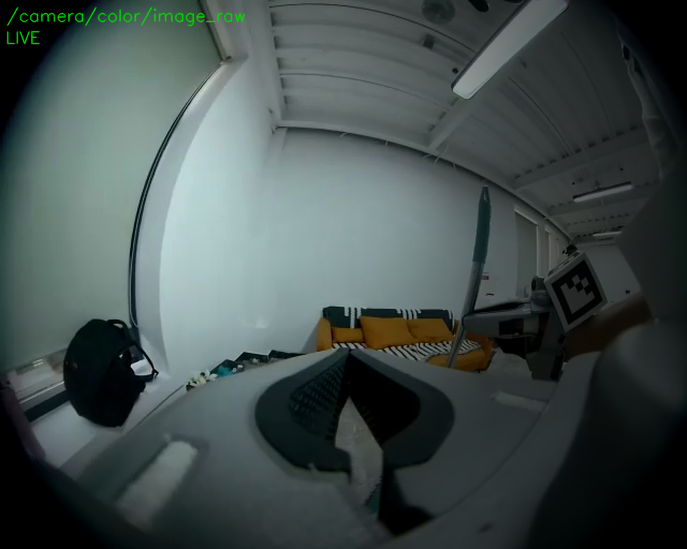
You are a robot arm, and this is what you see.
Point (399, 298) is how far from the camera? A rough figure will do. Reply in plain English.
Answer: Roughly 1.8 metres from the viewpoint.
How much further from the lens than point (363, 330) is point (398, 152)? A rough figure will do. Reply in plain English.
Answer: About 0.3 metres further away.
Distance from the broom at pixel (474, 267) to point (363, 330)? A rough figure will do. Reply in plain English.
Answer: ~1.4 metres
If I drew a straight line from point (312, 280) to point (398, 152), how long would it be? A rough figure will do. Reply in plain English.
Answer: My estimate is 1.9 metres.
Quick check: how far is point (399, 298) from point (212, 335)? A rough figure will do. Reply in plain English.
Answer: Around 1.8 metres, point to point.
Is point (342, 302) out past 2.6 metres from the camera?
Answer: No.
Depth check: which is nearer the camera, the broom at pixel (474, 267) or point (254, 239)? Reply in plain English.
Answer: The broom at pixel (474, 267), by the look of it.
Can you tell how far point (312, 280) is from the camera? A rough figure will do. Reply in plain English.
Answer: Roughly 1.6 metres.
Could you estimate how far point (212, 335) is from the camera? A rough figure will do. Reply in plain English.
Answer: The depth is 0.9 metres.
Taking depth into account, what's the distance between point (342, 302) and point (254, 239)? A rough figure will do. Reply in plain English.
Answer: ~1.1 metres
